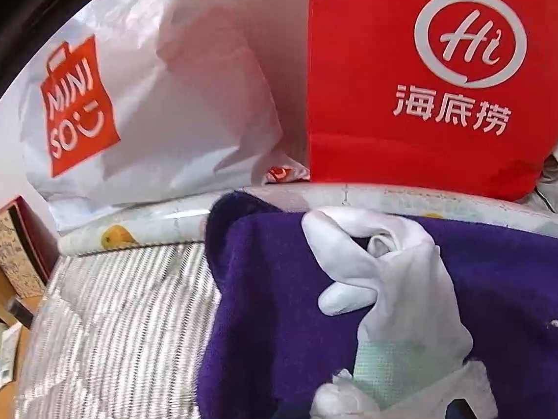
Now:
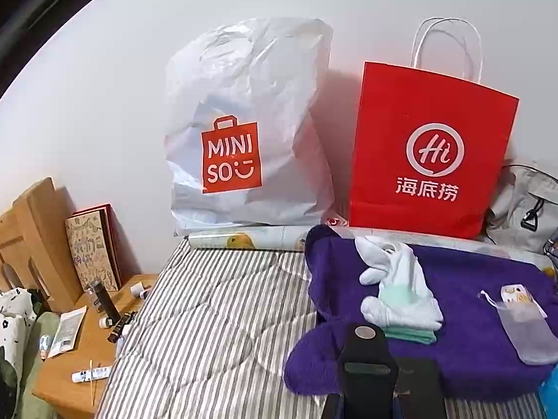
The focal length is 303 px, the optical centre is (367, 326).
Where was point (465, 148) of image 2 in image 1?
[528, 43]
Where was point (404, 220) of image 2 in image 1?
[410, 166]
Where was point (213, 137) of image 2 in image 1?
[50, 86]
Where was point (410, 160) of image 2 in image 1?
[422, 53]
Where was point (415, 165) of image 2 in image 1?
[432, 64]
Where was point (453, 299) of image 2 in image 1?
[503, 337]
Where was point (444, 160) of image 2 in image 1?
[490, 60]
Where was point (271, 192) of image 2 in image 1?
[140, 146]
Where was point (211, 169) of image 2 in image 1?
[54, 136]
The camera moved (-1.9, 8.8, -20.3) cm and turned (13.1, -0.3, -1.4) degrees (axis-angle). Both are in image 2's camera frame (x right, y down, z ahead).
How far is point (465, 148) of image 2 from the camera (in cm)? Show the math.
Same point in image 1: (528, 43)
Lens distortion: too large to triangulate
Depth by eye ≈ 36.8 cm
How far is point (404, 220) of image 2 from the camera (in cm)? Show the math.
Same point in image 1: (410, 166)
Lens distortion: too large to triangulate
Depth by eye ≈ 45.9 cm
